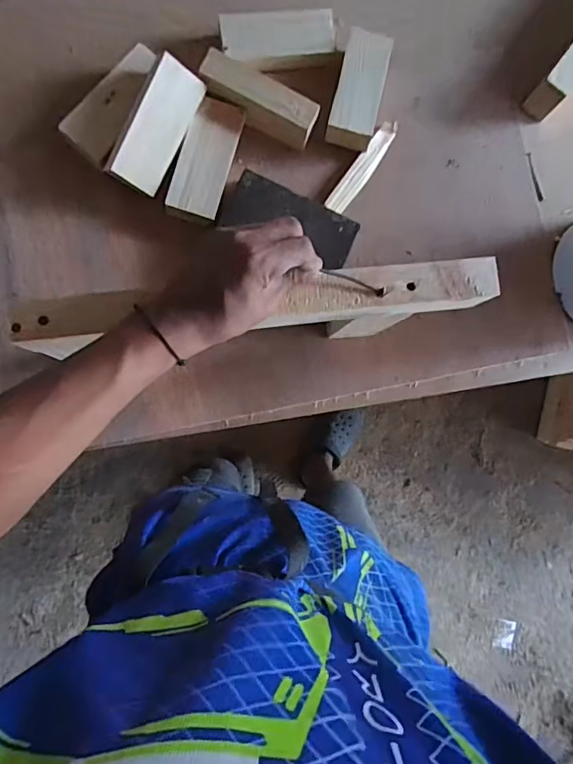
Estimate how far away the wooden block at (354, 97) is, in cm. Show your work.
Endpoints: (373, 32), (346, 148)
Physical size ≈ 15.4 cm
Size in pixels = √((373 - 346)² + (148 - 32)²) = 119 px
Focal length ≈ 500 px
Distance from the camera = focal length × physical size / size in pixels = 500 × 15.4 / 119 = 64.7 cm
